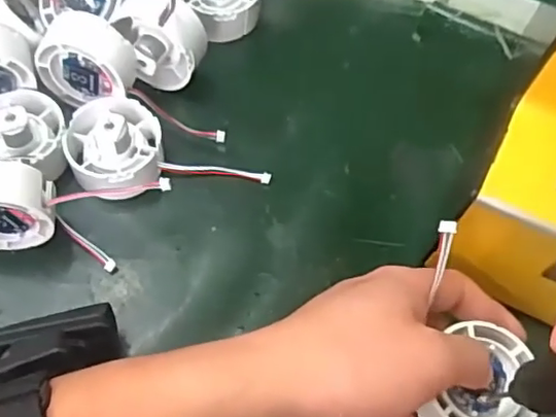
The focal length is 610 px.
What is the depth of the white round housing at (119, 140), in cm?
34.5
